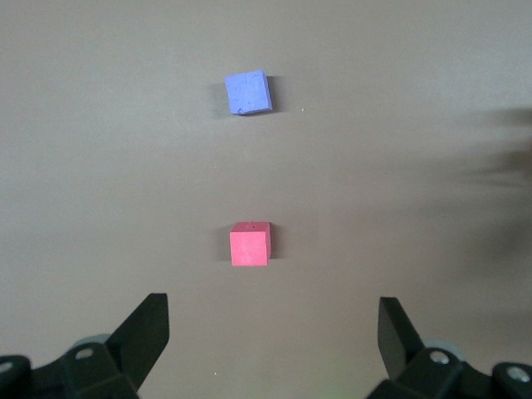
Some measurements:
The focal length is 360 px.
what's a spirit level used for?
it's for checking whether a surface is perfectly horizontal or vertical.

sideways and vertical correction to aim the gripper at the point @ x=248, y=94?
Left 65 mm, up 163 mm

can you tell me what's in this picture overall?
a blue cube and a pink cube sit apart on a plain greyish surface. two black gripper fingers poke in from the bottom corners, and there's a dark shadow over on the right.

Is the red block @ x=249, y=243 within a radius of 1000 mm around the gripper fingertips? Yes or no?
Yes

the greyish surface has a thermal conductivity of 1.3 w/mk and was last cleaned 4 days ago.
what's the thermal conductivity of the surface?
1.3 w/mk

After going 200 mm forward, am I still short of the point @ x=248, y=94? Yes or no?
Yes

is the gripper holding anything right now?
no, nothing's in it

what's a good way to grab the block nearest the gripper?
squeeze gently on two opposite sides

